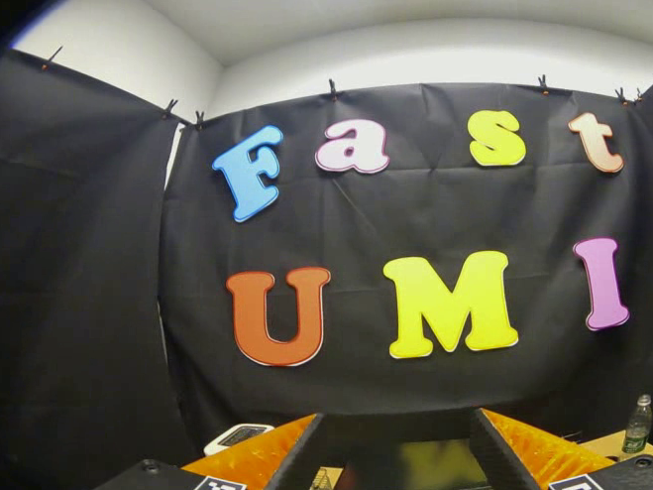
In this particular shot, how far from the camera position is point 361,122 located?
0.902m

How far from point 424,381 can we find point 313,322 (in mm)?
316

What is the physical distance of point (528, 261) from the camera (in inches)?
26.58

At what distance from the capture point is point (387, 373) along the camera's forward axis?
674 mm

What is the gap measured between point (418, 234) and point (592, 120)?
79.1 cm

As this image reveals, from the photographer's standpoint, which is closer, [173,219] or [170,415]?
[170,415]

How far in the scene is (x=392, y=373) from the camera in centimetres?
67.1

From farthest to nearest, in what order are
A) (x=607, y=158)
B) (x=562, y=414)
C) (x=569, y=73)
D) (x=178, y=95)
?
(x=178, y=95), (x=569, y=73), (x=607, y=158), (x=562, y=414)

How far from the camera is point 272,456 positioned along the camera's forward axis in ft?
0.303

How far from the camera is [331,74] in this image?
141.6 centimetres

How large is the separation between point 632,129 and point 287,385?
1461mm

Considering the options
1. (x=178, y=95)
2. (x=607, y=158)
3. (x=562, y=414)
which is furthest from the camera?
(x=178, y=95)

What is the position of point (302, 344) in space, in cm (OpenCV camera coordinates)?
(-6.8, 27.8, 75.6)

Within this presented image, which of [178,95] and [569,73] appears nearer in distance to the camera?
[569,73]

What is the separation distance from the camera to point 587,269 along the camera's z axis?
598 millimetres

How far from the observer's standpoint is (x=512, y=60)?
1008 mm

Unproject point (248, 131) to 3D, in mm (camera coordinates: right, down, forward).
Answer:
(-285, -438, 1001)

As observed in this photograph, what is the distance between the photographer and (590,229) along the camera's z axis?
639 millimetres

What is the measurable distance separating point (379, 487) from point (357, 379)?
386 millimetres

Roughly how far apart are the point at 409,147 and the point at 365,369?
694 mm

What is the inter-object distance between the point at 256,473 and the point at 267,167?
943 millimetres

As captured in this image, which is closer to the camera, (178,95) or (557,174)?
(557,174)

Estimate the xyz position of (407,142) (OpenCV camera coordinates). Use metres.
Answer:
(0.220, -0.346, 0.859)
